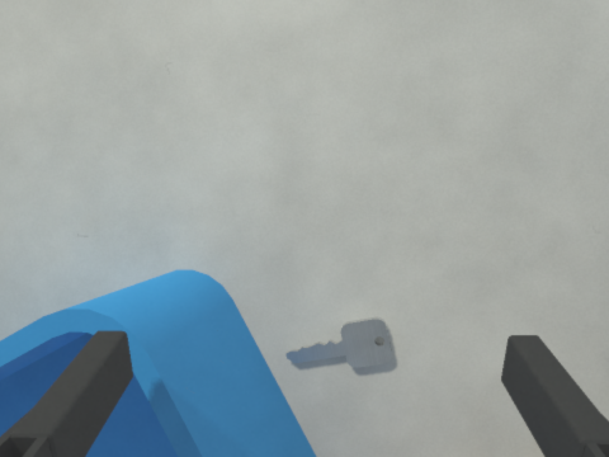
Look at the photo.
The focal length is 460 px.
Input: At what distance from the camera does the key near (350, 345) appear? Use a full sentence.
Output: From where the picture was taken, the key near (350, 345) is about 7.4 in away.
Input: What distance separates the surface at (333, 45) from the camera? Use a full sentence.
Output: The distance from the camera to the surface at (333, 45) is 7.3 in.
Input: What distance separates the surface at (310, 287) from the camera? Use a full sentence.
Output: The depth of the surface at (310, 287) is 7.6 in.
Input: What's the camera's distance to the surface at (558, 145)? Use a full sentence.
Output: Looking through the camera, the surface at (558, 145) is about 6.8 in away.
Input: Not the pixel distance, the real one: how far is the surface at (274, 131) from the key near (350, 345)? Use a full sentence.
Output: The segment joining the surface at (274, 131) and the key near (350, 345) has a length of 3.7 in.
Input: What's the distance to the surface at (517, 177) from the camera position? Use a full sentence.
Output: Relative to the camera, the surface at (517, 177) sits at a depth of 6.9 in.
